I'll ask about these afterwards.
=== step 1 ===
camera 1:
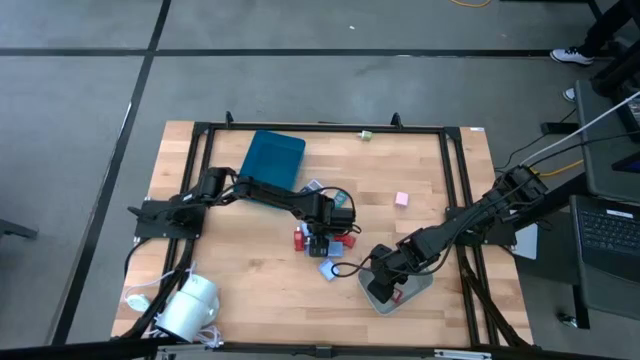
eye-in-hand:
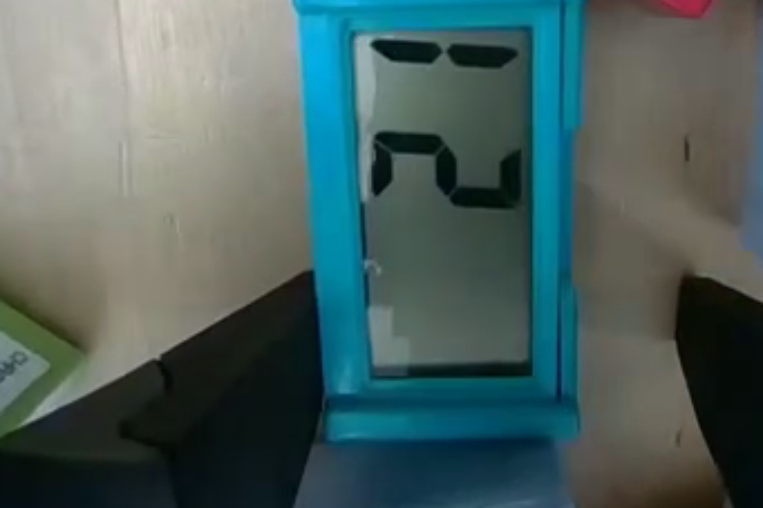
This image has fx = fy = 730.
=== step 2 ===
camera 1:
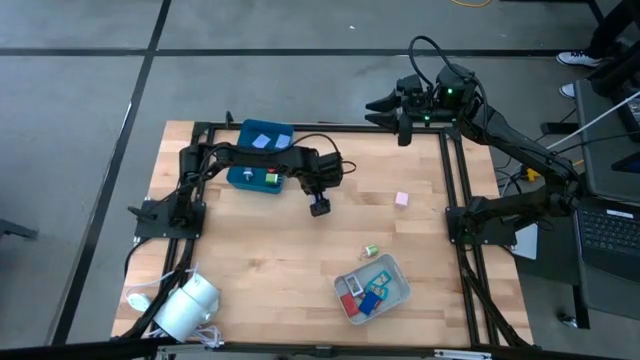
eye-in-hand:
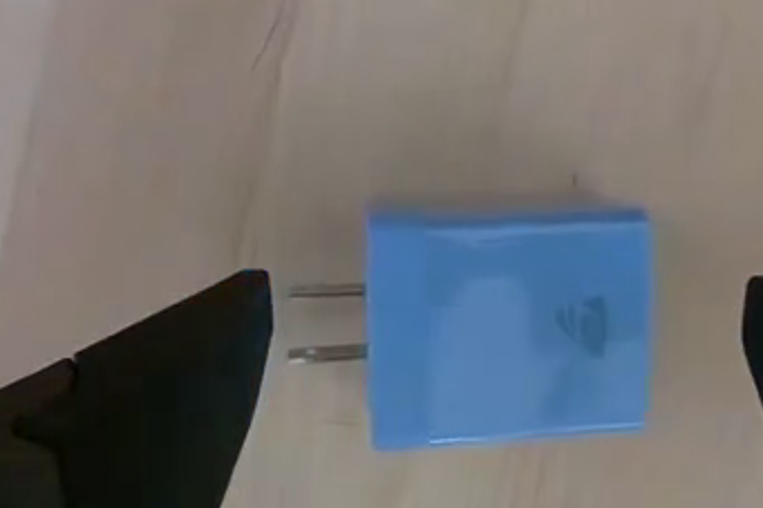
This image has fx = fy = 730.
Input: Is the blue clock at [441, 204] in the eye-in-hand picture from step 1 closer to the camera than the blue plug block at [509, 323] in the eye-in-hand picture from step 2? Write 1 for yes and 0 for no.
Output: 1
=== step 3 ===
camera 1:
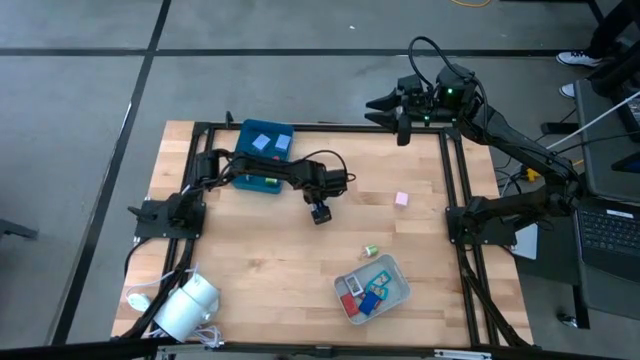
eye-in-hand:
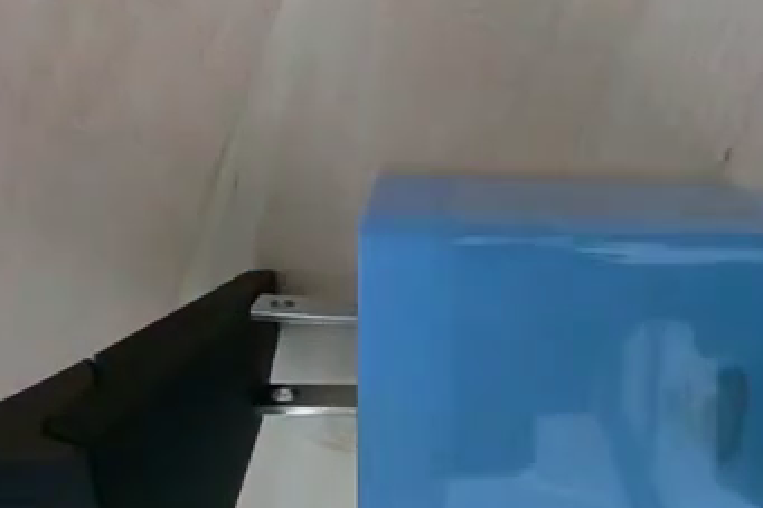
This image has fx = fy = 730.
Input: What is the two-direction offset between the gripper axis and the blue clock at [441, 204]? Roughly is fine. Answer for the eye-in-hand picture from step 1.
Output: left 1 centimeter, up 2 centimeters
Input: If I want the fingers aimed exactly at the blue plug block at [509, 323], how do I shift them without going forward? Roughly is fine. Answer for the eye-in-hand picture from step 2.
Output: right 0 centimeters, down 2 centimeters
